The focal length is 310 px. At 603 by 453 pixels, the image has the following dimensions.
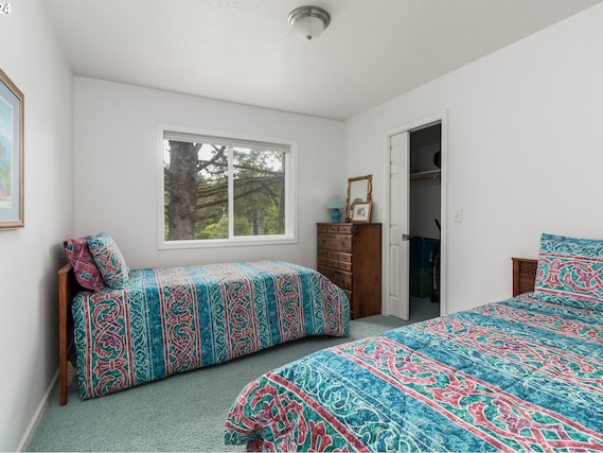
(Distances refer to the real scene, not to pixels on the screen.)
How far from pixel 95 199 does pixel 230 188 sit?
1.37 m

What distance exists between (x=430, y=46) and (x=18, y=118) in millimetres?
2695

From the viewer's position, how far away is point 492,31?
2255 mm

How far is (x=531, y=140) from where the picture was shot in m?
2.34

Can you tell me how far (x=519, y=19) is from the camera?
2122 mm

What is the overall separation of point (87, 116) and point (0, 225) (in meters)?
2.19

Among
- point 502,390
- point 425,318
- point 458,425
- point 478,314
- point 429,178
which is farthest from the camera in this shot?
point 429,178

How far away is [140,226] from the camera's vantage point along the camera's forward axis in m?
3.22

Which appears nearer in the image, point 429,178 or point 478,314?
point 478,314

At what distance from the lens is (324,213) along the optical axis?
4273 millimetres

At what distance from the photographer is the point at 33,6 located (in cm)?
177

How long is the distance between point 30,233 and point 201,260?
6.13 ft

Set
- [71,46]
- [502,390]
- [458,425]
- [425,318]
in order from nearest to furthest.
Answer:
[458,425] → [502,390] → [71,46] → [425,318]

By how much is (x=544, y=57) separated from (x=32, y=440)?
396cm

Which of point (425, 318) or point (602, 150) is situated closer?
point (602, 150)

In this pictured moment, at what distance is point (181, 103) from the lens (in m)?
3.38

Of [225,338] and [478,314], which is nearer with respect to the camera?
[478,314]

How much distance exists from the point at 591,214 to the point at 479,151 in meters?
0.95

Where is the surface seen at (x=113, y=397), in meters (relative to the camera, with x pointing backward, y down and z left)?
(-2.05, 1.11, 1.22)

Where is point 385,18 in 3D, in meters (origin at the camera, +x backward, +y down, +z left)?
(-2.10, -1.39, -0.56)

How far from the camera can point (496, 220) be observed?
2.58m

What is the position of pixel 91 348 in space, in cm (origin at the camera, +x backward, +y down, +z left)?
(-202, 78, 135)

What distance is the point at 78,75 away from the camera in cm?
295
